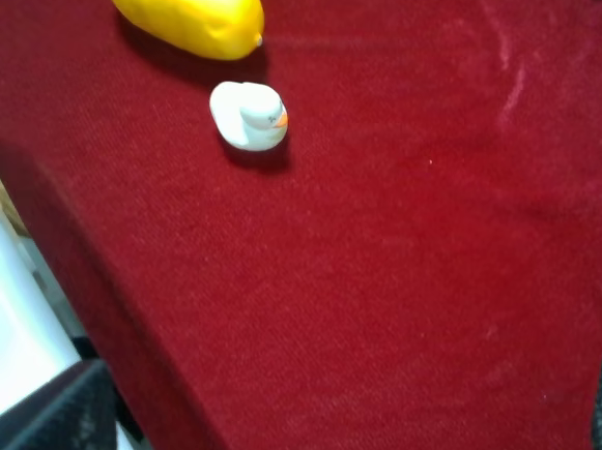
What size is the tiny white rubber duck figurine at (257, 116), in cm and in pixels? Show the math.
Actual span ≈ 4.8 cm
Edges: (212, 116), (287, 116)
Span in pixels = 287 - 212 = 75 px
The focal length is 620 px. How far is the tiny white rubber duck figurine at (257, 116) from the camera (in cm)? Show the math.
Distance from the camera = focal length · actual span / span in pixels = 620 · 4.8 / 75 = 39.7 cm
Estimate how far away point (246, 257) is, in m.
0.387
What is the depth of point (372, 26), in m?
0.452
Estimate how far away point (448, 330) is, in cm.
37.5
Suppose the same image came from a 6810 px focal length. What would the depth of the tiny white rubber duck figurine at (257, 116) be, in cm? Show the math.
Distance from the camera = focal length · actual span / span in pixels = 6810 · 4.8 / 75 = 435.8 cm
